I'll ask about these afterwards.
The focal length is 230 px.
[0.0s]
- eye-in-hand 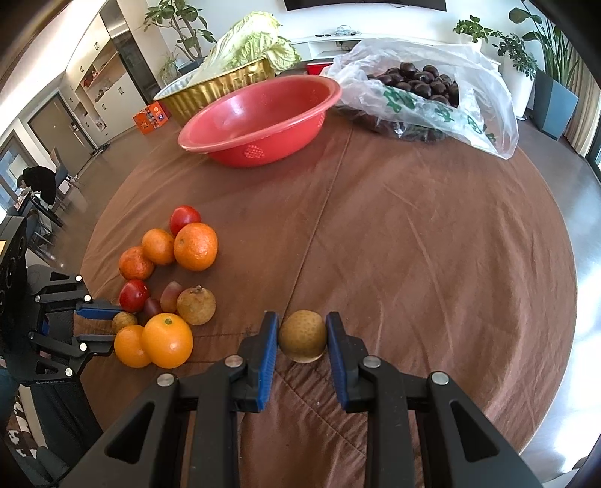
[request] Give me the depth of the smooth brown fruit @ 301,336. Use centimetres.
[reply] Roughly 10.7 centimeters
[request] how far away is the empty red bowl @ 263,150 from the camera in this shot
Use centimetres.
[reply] Roughly 19.6 centimeters
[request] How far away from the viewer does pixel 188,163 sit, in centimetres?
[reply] Roughly 28.1 centimeters
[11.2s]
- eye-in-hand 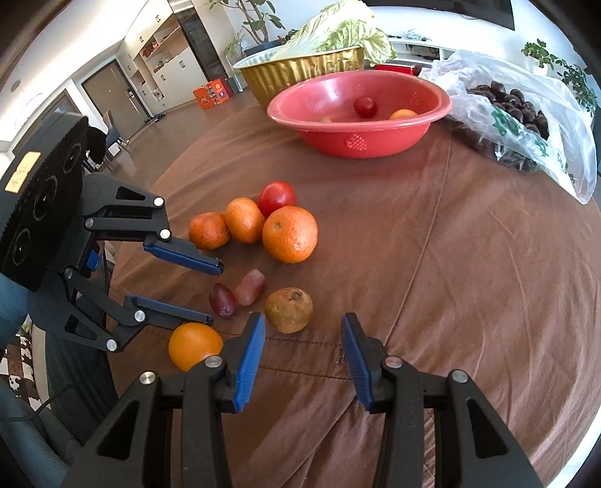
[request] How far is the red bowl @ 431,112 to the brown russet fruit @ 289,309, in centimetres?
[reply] Roughly 18.6 centimeters
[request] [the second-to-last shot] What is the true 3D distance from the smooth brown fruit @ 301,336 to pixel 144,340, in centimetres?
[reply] Roughly 10.8 centimeters
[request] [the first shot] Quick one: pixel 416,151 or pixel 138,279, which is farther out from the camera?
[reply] Pixel 416,151
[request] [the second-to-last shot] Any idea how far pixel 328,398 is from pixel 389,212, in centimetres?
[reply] Roughly 13.9 centimeters
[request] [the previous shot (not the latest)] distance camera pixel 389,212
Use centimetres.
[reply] Roughly 16.8 centimeters
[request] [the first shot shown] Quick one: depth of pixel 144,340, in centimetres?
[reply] Roughly 12.2 centimeters
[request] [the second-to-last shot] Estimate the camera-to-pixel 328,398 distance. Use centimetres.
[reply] Roughly 11.3 centimeters
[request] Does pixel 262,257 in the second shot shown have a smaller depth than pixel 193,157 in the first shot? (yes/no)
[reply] Yes
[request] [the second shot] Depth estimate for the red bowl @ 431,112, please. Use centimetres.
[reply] Roughly 13.6 centimeters
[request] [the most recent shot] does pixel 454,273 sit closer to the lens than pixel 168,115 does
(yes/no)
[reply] Yes
